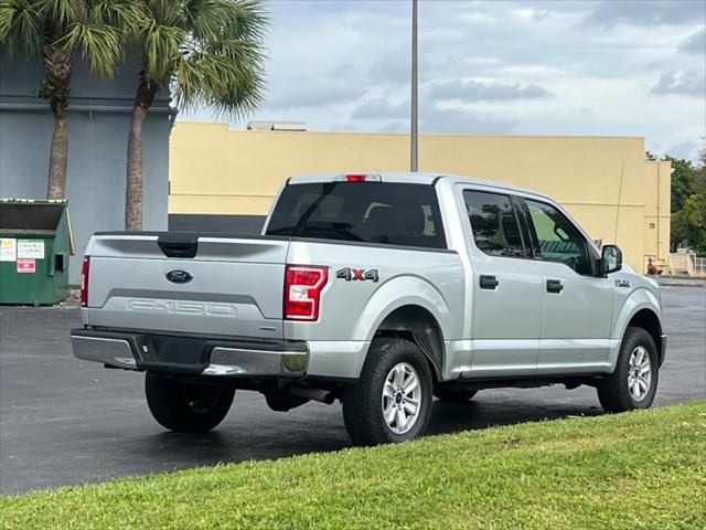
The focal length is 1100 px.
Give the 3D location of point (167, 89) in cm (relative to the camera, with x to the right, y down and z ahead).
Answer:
(-433, -407, 2572)

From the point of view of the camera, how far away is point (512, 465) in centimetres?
615

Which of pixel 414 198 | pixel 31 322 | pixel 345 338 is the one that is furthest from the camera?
pixel 31 322

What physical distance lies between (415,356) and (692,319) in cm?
1896

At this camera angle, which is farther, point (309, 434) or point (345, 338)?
point (309, 434)

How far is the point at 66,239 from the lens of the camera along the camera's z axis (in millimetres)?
22516

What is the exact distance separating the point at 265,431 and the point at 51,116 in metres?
18.3

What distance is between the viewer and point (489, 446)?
703 centimetres

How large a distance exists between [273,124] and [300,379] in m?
50.3

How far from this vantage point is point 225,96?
80.2 feet

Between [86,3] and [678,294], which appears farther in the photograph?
[678,294]

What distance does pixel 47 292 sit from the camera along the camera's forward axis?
21828 mm

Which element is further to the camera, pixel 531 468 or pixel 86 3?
pixel 86 3

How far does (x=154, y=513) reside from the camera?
5215 millimetres

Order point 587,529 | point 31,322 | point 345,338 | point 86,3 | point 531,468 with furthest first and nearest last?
point 86,3 > point 31,322 > point 345,338 > point 531,468 > point 587,529

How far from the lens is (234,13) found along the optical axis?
25109mm

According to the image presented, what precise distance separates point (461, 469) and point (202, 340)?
2144 mm

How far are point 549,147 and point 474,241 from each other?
4464 centimetres

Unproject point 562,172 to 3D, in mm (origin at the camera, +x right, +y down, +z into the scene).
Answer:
(9896, -4360, 52281)

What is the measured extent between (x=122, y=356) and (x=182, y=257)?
813mm

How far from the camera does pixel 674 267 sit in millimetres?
62625

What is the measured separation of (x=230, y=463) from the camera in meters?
7.61

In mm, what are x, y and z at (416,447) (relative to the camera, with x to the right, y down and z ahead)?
(402, 1158, 7004)
